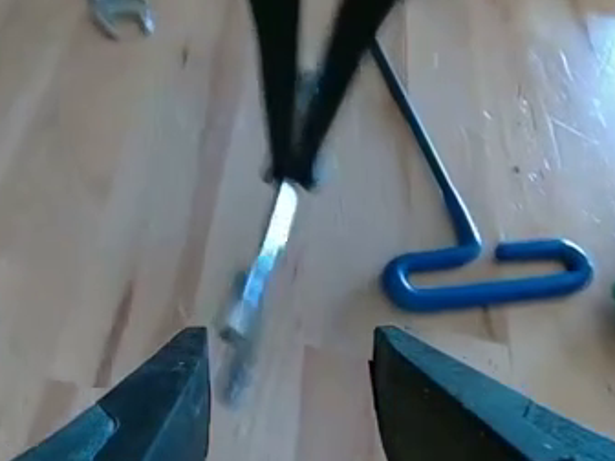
what's the real distance point (x=370, y=174) to point (x=414, y=134)
=> 0.042m
I'd like to know the distance between point (x=345, y=30) and point (x=432, y=456).
=> 0.117m
hey which is further back, point (x=370, y=174) or point (x=345, y=30)
=> Point (x=370, y=174)
What's the depth to point (x=509, y=306)?
=> 0.267m
please estimate depth for point (x=17, y=280)
=> 0.204m
closest to cam between point (x=244, y=423) and point (x=432, y=456)?
=> Point (x=432, y=456)
